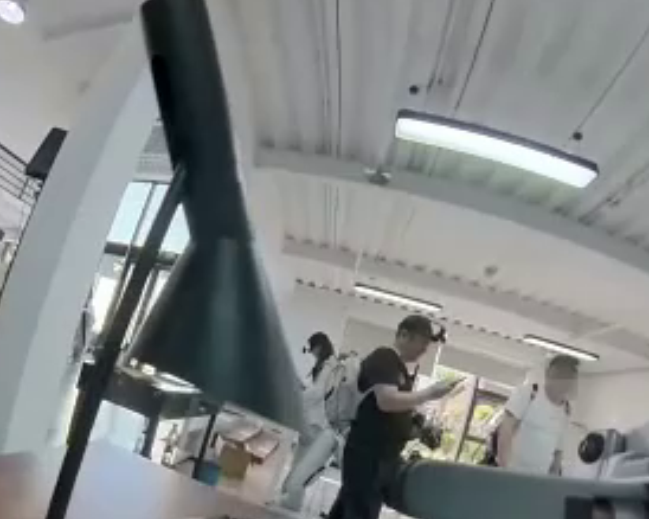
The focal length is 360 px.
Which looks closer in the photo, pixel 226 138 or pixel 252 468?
pixel 226 138

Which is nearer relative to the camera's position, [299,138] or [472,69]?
[472,69]

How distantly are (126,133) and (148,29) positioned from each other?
4.276 feet

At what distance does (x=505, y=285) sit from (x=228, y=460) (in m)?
3.79

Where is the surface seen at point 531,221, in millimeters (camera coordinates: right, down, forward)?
(1648, -348, 2870)

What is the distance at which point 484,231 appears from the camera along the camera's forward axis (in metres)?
3.51

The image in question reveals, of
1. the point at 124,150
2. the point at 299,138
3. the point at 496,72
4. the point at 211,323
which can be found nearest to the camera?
the point at 211,323

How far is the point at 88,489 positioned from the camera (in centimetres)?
48.1

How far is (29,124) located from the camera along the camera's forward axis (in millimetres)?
5166

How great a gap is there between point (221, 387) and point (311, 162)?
2904 millimetres

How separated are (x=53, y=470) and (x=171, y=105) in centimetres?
71.4

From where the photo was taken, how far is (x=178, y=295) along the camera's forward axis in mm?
207

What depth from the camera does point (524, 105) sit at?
2.13 meters

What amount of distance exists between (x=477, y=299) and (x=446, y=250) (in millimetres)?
977

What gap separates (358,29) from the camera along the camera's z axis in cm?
193.7

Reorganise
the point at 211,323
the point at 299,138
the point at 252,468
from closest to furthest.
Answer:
the point at 211,323
the point at 299,138
the point at 252,468

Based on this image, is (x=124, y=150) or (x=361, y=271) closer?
(x=124, y=150)

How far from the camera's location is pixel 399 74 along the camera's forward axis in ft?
7.13

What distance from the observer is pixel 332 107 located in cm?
254.3

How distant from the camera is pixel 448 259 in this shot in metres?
4.22

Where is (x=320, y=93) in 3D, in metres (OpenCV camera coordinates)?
(0.007, -1.115, 2.442)

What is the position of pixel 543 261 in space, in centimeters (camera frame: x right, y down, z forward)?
(226.0, -5.5, 366.2)

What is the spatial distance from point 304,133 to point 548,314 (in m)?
3.79
